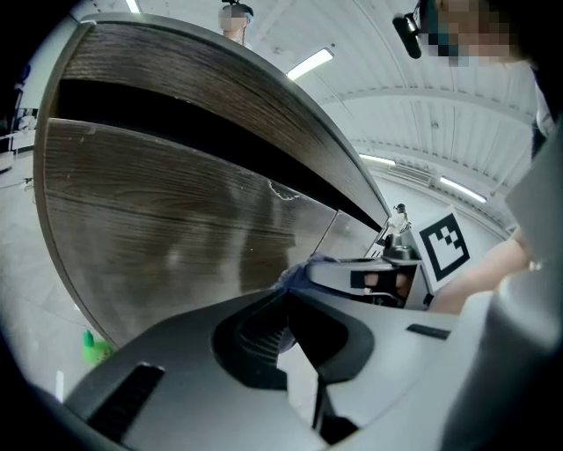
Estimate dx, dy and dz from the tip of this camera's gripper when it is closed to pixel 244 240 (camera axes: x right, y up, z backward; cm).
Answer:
(-5.4, 3.5, -4.1)

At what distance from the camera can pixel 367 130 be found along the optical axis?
268.4cm

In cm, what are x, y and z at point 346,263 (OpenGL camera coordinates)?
(7.5, -4.7, -15.0)

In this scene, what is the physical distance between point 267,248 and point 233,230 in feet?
0.193

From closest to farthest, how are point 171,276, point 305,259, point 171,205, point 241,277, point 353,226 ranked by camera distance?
1. point 171,205
2. point 171,276
3. point 241,277
4. point 305,259
5. point 353,226

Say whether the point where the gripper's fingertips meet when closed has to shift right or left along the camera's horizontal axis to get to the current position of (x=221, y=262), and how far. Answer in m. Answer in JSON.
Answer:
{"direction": "left", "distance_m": 0.083}

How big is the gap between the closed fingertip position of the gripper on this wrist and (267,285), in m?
0.133

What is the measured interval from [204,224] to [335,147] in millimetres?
175

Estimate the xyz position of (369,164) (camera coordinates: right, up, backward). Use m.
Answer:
(3.143, 2.255, -4.216)

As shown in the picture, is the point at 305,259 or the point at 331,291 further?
the point at 305,259

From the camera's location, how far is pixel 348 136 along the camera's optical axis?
11.242 feet

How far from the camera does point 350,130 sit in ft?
10.143

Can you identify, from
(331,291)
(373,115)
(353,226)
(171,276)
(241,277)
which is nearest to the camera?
(171,276)

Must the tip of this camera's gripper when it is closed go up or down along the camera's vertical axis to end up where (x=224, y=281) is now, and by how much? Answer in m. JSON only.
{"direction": "down", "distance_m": 0.023}

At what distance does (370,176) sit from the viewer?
0.745 feet

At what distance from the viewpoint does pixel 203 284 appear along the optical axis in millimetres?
148

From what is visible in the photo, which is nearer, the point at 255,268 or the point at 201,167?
the point at 201,167

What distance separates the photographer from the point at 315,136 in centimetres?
12.8

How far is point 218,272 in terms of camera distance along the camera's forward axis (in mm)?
151

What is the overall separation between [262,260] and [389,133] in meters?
3.939

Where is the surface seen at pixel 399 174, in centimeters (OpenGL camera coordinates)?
(352.1, 152.9, -317.0)

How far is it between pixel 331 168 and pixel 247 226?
0.425 feet

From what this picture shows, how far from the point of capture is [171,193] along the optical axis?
0.087m

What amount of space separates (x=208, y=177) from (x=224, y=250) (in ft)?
0.267

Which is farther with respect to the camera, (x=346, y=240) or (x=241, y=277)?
(x=346, y=240)

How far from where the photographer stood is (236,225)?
5.30 inches

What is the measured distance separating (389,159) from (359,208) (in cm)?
411.9
